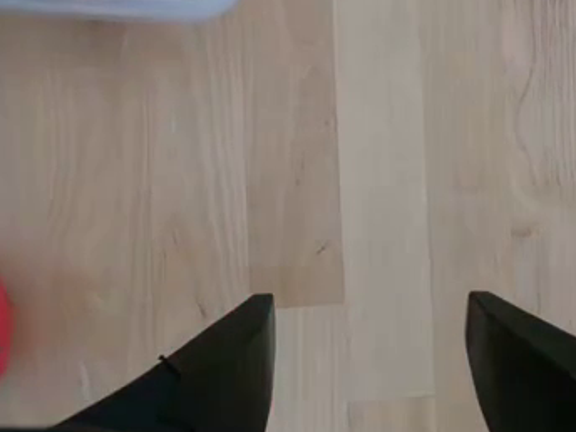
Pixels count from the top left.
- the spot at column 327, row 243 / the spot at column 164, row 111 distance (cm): 10.3
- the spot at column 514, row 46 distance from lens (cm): 29.0
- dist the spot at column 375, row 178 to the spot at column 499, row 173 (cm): 6.9
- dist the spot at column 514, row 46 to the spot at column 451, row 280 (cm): 13.3
